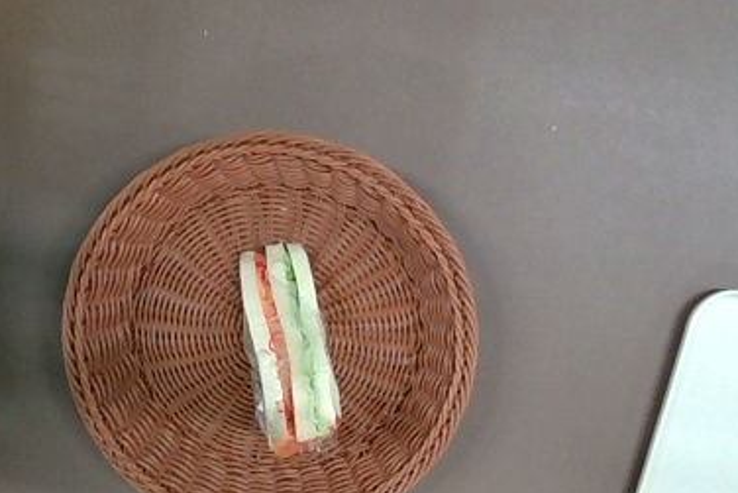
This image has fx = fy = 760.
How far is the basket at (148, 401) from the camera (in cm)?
55.0
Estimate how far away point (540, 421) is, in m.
0.606
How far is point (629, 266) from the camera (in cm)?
58.8
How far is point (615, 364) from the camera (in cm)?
60.0
